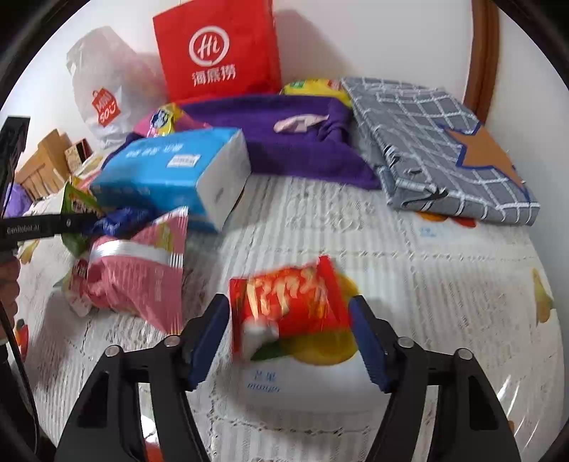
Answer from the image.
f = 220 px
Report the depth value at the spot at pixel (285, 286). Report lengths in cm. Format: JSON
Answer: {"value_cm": 10.7}
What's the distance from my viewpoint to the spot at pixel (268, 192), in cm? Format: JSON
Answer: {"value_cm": 20.1}
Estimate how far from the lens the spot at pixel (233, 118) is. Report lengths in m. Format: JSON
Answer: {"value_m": 0.335}
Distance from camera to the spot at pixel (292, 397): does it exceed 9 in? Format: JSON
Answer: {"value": false}
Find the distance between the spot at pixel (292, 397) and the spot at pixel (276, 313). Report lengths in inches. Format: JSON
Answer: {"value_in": 1.9}
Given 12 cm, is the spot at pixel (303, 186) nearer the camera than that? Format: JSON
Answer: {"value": false}
